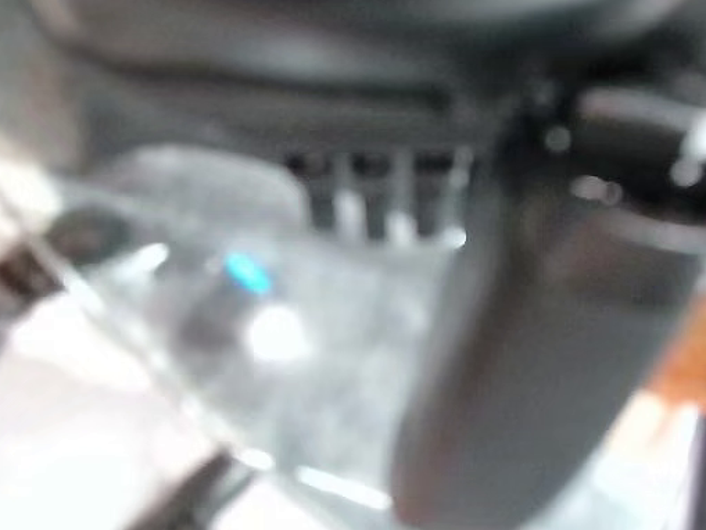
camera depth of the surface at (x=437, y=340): 61 millimetres
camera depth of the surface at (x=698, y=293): 40 millimetres
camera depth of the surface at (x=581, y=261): 41 millimetres
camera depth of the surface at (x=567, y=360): 47 millimetres
